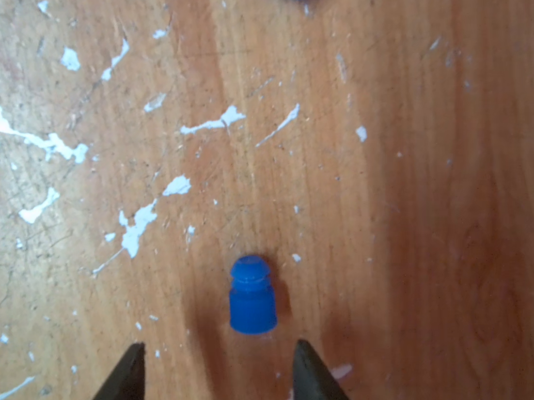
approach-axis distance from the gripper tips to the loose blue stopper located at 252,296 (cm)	1.8
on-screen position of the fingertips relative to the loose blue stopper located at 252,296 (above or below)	below
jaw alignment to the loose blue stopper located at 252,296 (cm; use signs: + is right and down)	(+1.0, -0.5)
